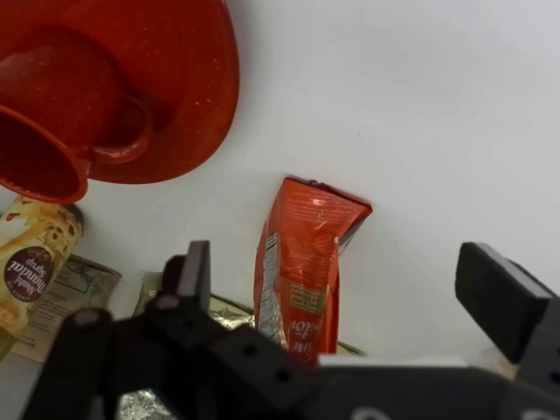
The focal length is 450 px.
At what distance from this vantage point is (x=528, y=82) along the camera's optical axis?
0.262m

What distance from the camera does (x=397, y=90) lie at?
0.284 m

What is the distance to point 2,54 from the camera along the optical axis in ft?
1.081

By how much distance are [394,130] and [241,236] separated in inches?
7.68

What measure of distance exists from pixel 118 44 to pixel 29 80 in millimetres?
66

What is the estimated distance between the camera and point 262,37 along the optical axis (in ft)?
0.904

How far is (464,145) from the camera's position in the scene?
304 mm

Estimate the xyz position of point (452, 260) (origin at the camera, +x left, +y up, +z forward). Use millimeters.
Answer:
(-147, -43, 397)

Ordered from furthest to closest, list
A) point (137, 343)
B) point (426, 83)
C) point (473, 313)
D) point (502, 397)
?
point (426, 83)
point (473, 313)
point (137, 343)
point (502, 397)

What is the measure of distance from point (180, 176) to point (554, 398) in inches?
13.77

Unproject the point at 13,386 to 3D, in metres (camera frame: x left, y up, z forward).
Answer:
(0.301, -0.200, 0.487)

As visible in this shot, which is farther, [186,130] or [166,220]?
[166,220]

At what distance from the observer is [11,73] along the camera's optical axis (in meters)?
0.263

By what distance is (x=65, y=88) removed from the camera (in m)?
0.275

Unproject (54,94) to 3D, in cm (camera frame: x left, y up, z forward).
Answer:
(13.8, 7.1, 26.6)

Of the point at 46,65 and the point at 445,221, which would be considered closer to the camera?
the point at 46,65

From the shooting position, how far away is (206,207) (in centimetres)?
42.3

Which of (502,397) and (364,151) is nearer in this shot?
(502,397)

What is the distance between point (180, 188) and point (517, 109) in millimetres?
269

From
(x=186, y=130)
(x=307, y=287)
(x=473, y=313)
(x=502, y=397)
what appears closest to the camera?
(x=502, y=397)

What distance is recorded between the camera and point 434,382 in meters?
0.094

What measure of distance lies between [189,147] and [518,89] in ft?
0.728

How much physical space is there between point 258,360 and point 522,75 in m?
0.243
